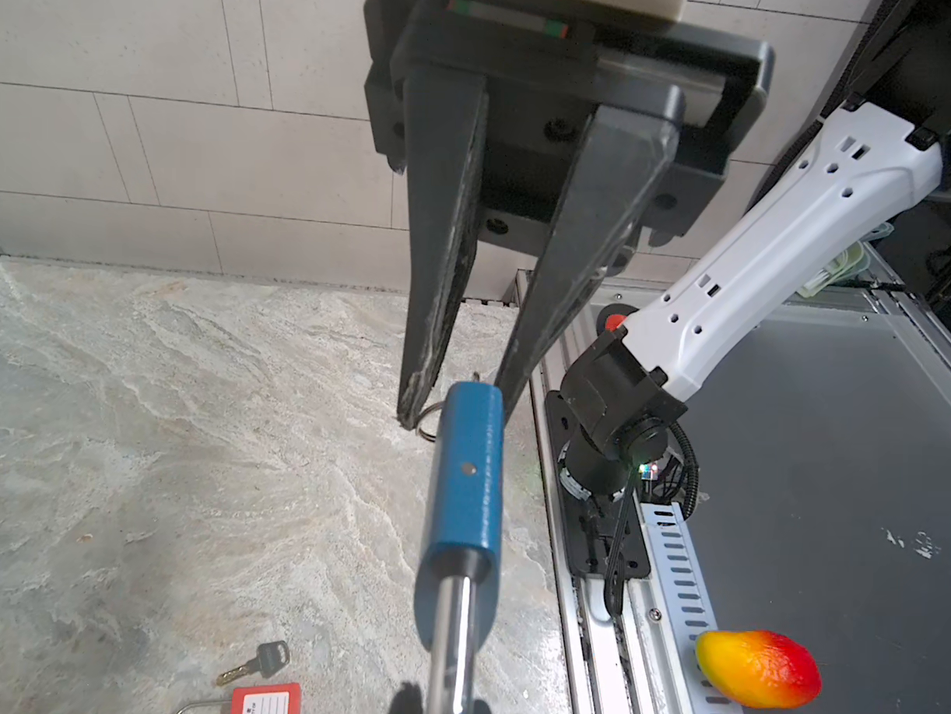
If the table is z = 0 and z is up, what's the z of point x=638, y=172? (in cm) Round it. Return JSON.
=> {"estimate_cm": 37}
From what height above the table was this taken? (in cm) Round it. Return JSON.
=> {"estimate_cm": 42}
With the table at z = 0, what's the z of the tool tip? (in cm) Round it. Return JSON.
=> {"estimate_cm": 32}
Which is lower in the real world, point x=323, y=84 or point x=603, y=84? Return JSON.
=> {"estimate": "point x=323, y=84"}
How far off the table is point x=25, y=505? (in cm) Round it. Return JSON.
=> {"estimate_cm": 0}
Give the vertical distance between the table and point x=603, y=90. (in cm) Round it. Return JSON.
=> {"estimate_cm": 38}
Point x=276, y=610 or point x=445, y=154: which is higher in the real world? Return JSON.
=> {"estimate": "point x=445, y=154"}
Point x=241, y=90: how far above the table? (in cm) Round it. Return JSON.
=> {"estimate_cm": 18}
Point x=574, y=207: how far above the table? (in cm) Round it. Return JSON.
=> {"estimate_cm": 36}
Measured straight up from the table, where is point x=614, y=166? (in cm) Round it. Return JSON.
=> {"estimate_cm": 37}
